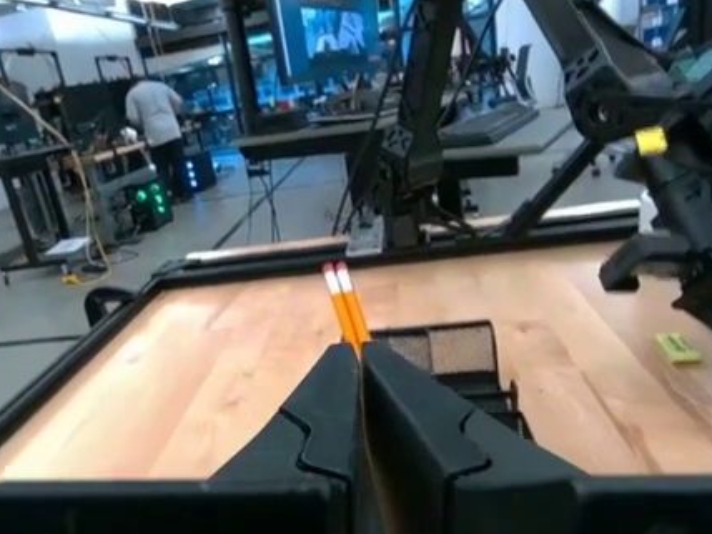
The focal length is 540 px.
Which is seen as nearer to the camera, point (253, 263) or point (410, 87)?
point (410, 87)

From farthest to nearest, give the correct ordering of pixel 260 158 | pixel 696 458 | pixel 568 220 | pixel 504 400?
pixel 260 158
pixel 568 220
pixel 504 400
pixel 696 458

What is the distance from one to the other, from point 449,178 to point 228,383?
76.7 centimetres

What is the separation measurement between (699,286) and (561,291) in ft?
0.673

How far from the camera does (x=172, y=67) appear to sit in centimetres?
501.8

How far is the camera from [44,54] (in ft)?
15.371

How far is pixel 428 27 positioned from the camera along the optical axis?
60.2 cm

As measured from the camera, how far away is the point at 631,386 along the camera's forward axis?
42.2 centimetres

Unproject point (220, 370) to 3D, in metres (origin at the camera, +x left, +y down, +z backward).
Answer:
(0.135, 0.102, -0.524)

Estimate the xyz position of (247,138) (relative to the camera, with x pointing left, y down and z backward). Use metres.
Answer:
(0.282, -0.330, -1.367)

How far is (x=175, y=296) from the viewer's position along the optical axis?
2.434ft

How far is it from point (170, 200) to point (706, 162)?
16.418 feet

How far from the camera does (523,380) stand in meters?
0.448

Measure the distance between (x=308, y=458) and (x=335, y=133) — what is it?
1.211 meters

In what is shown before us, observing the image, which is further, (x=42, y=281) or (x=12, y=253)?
(x=12, y=253)

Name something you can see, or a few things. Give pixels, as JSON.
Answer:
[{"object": "orange pencil", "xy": [341, 308]}]

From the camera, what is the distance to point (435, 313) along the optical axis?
583 millimetres

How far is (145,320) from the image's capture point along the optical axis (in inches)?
26.52
